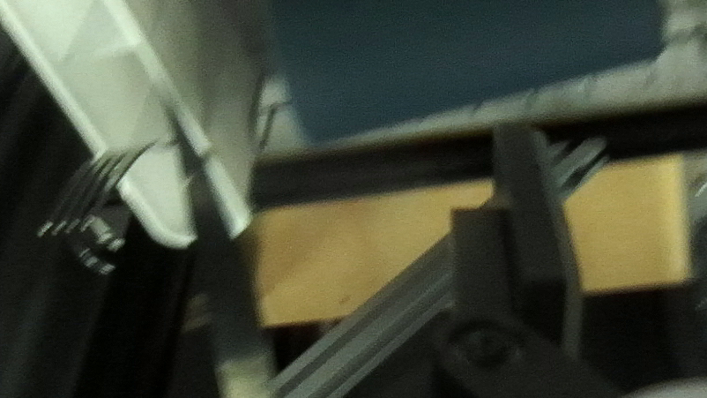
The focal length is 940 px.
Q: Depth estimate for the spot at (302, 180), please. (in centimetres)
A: Looks like 53.7 cm.
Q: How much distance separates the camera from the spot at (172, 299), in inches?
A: The spot at (172, 299) sits about 20.0 in away.
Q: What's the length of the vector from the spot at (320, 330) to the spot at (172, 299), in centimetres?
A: Approximately 16.5 cm.
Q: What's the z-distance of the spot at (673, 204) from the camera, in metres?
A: Depth: 0.530 m.
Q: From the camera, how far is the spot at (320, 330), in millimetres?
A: 652 mm from the camera.
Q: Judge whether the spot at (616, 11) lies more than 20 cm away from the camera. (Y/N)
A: Y
